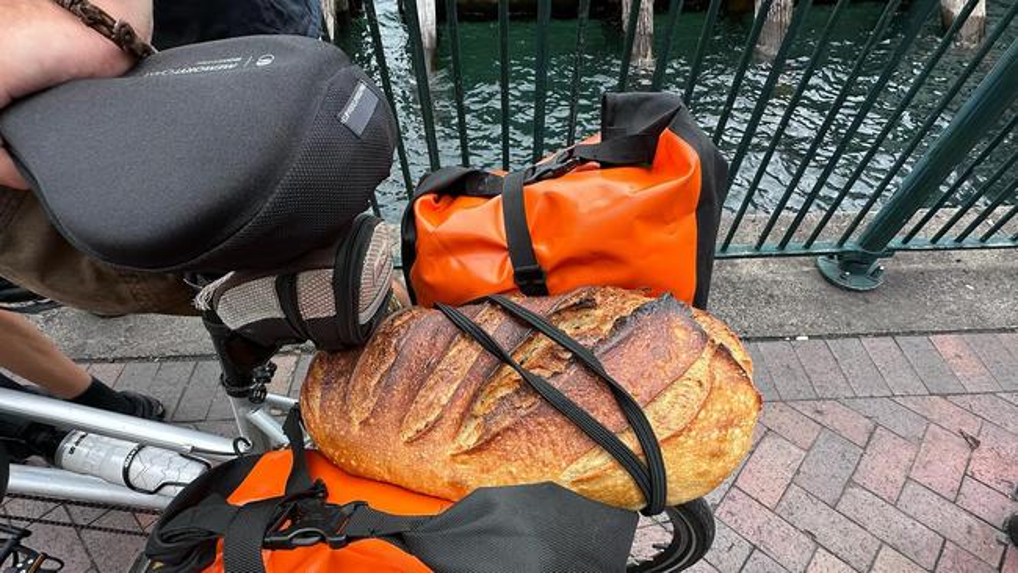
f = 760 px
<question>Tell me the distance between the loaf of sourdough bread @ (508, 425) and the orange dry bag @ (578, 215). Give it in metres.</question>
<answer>My estimate is 0.24 m.</answer>
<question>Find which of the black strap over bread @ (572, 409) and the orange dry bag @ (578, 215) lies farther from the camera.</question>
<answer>Looks like the orange dry bag.</answer>
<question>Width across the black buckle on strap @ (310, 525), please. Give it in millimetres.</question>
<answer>I'd put it at 31 mm.</answer>
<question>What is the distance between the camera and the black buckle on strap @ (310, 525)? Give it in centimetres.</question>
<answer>53 cm or so.</answer>
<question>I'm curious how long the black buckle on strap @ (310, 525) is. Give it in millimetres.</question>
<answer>Estimated 74 mm.</answer>
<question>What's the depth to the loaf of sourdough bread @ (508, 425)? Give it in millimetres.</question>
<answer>Maybe 547 mm.</answer>
